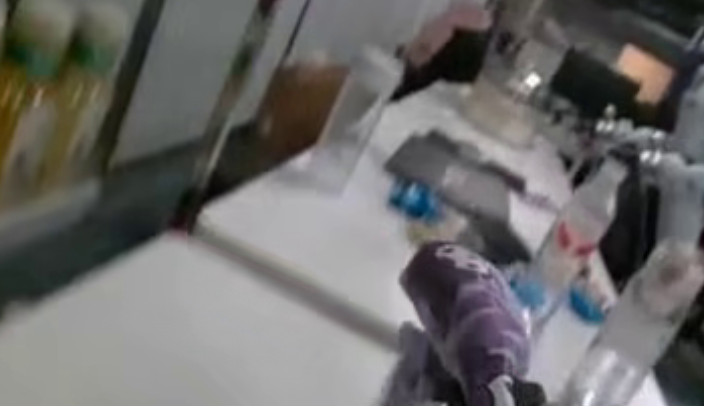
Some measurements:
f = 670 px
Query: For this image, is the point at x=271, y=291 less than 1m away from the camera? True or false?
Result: True
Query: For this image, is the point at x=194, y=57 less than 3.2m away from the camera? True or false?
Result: True
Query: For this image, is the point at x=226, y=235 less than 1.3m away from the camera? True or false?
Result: True
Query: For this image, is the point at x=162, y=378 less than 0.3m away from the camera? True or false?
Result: False
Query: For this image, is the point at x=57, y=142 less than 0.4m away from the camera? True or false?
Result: False
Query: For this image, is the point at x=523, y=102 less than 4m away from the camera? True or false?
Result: True
